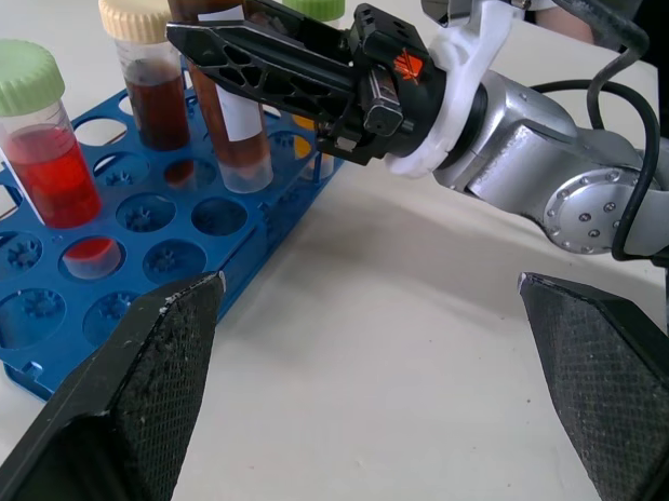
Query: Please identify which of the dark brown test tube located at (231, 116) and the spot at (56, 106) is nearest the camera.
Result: the spot at (56, 106)
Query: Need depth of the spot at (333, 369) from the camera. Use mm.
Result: 217 mm
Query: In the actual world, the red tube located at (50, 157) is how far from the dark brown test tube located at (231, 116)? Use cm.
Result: 7.6 cm
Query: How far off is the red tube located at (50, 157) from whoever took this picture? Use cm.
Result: 17.2 cm
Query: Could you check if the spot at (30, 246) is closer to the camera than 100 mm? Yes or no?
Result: no
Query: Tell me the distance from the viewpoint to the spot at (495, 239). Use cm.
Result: 29.4 cm
